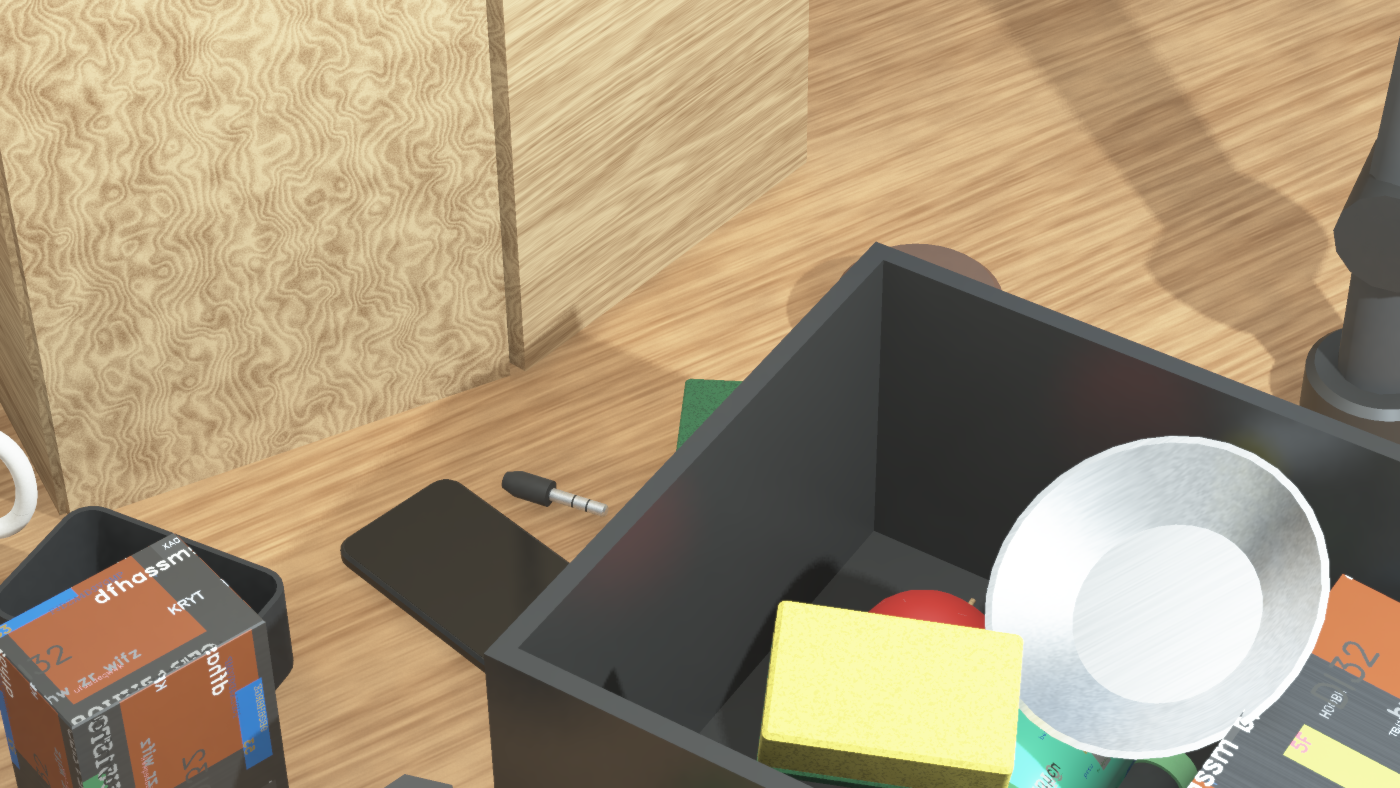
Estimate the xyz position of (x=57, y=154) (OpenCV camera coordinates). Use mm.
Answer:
(-283, -105, 1432)

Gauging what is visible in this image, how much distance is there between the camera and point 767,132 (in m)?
1.723

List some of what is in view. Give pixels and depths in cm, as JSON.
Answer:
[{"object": "sponge", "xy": [889, 701], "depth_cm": 126.3}, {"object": "plate", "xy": [1160, 596], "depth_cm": 132.1}]

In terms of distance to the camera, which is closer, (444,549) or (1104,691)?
(1104,691)

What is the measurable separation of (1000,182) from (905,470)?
0.961 ft

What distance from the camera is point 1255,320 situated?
1670 mm

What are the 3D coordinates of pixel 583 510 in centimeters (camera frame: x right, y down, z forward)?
(-5.6, 5.6, 156.2)

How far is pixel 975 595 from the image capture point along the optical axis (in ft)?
4.987

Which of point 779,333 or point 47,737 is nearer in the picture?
point 47,737

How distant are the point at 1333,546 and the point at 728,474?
10.26 inches

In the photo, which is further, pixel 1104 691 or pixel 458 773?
pixel 458 773

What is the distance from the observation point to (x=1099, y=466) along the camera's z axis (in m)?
1.341

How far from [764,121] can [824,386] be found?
0.313m

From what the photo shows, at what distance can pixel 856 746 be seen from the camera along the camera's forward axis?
1.251 metres

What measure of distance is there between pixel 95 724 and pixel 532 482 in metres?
0.347

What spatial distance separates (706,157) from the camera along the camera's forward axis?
168.7cm

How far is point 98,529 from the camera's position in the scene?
1.510 meters

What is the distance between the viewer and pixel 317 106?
1483mm
